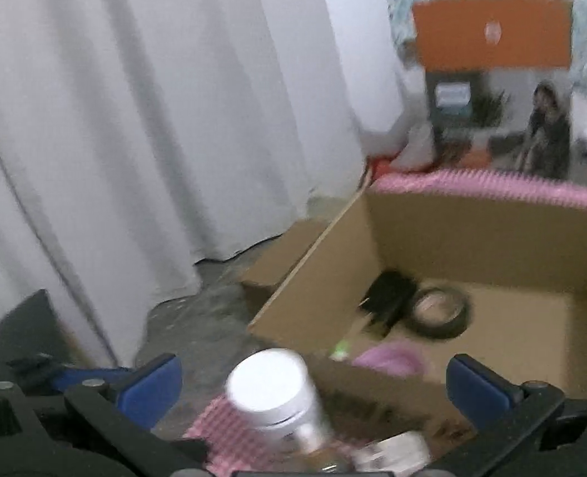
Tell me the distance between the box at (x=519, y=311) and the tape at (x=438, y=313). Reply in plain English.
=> From the box at (x=519, y=311) to the tape at (x=438, y=313) it is 0.083 metres.
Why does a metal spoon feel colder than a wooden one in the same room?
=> Metal conducts heat away from your hand faster than wood does, so it feels colder.
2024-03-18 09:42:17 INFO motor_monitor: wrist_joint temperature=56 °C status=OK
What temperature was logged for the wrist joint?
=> The wrist joint temperature was logged as 56 °C.
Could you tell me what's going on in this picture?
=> A gripper with two dark fingers reaches toward a white-topped object beside an open cardboard box holding a few items, with pale curtains hanging behind.
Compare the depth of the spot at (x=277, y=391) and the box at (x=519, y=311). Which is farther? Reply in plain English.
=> Between the spot at (x=277, y=391) and the box at (x=519, y=311), the more distant from the lens is the box.
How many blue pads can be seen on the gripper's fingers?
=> Two blue pads
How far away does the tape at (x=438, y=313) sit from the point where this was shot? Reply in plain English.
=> The image puts the tape at (x=438, y=313) at a depth of 0.389 metres.
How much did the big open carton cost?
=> The photo can't tell me what the carton cost.
